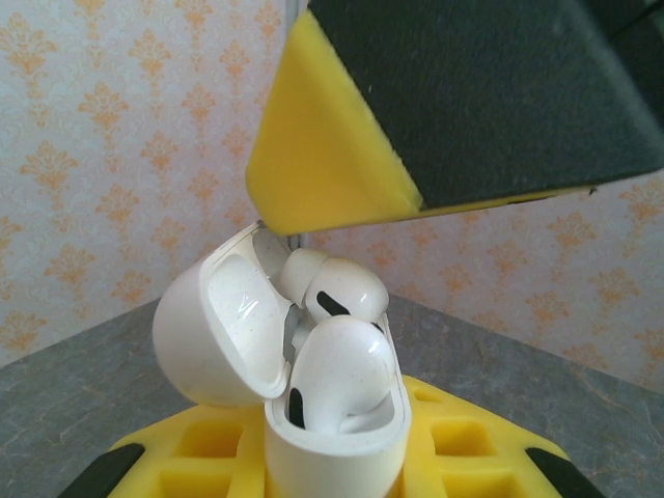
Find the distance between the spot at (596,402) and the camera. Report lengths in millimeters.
Looks like 483 mm.
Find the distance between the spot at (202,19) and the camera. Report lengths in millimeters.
Looks like 565 mm.
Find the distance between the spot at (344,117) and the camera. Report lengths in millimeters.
Looks like 60 mm.
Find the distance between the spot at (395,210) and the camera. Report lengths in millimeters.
Looks like 61 mm.
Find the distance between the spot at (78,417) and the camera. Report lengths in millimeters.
Looks like 415 mm.
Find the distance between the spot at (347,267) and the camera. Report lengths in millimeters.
Looks like 79 mm.
